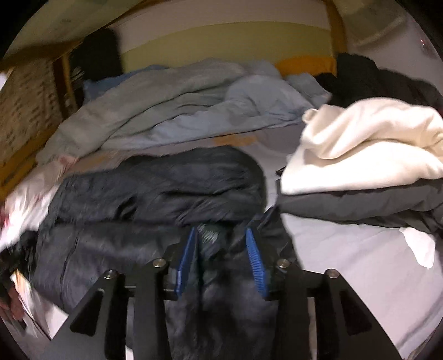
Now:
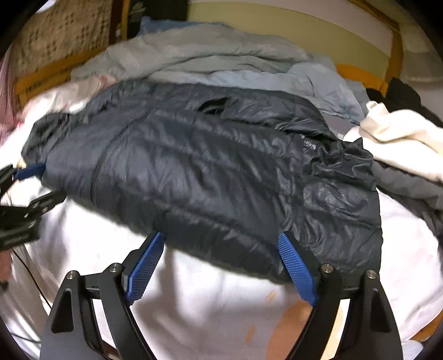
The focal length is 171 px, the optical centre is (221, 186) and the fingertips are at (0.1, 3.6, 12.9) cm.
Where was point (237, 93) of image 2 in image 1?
[148, 179]
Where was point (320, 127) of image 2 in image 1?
[221, 209]
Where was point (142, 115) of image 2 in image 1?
[73, 244]
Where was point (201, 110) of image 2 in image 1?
[118, 216]
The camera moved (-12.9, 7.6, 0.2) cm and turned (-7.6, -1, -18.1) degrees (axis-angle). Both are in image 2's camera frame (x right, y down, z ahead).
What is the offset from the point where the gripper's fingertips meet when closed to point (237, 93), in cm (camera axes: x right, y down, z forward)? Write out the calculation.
In image 1: (148, 179)
Lens distortion: too large to triangulate
Depth by eye: about 23.5 cm
Right of the camera: about 2.5 cm
Down from the camera: about -14.4 cm
Offset = (right, down, depth) - fingertips = (2.5, -14.4, 23.5) - (0.1, 3.6, 12.9) = (2.4, -18.0, 10.6) cm
Between the fingers? no
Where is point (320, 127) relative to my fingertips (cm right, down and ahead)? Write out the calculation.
In image 1: (221, 209)
Lens distortion: too large to triangulate
Depth by eye: about 17.9 cm
Right of the camera: about 12.5 cm
Down from the camera: about -7.4 cm
Offset = (right, down, depth) - fingertips = (12.5, -7.4, 17.9) - (0.1, 3.6, 12.9) = (12.4, -11.0, 5.0) cm
Between the fingers? no
